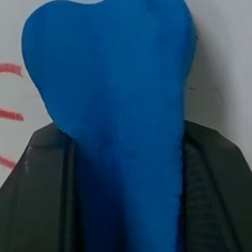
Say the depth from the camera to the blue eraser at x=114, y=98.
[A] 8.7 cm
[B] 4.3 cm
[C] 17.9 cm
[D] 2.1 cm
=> A
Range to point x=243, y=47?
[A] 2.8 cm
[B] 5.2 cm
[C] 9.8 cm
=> C
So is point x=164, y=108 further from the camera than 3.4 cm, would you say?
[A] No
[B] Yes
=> B
